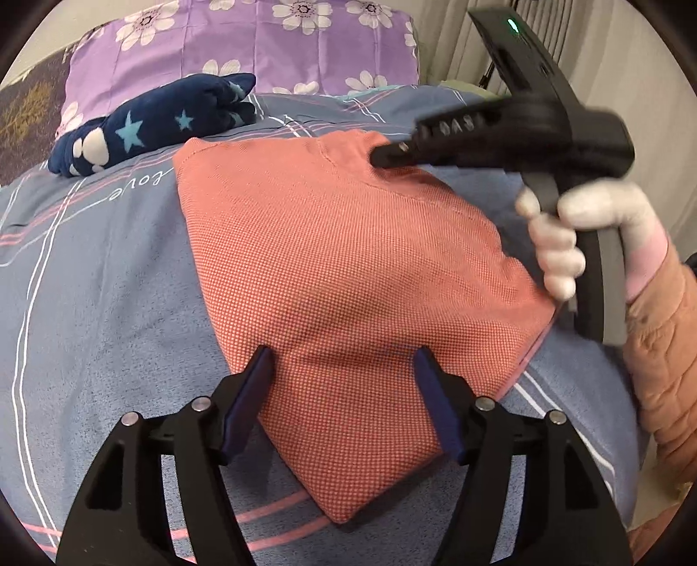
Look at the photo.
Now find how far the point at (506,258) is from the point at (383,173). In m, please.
0.114
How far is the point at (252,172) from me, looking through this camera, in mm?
172
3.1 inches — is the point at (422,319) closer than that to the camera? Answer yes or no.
No.
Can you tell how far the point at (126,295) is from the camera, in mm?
119
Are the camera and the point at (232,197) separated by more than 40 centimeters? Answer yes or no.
No.
